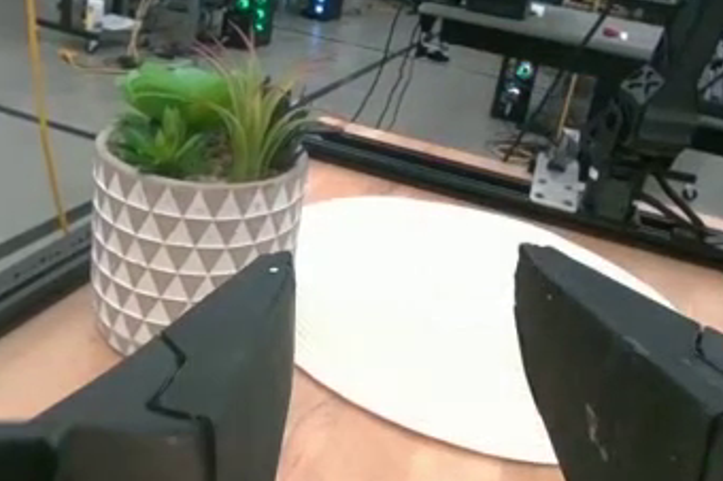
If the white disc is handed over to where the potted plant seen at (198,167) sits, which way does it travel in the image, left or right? left
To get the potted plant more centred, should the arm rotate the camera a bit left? yes
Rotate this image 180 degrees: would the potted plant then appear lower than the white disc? yes
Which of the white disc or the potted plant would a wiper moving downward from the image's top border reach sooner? the potted plant
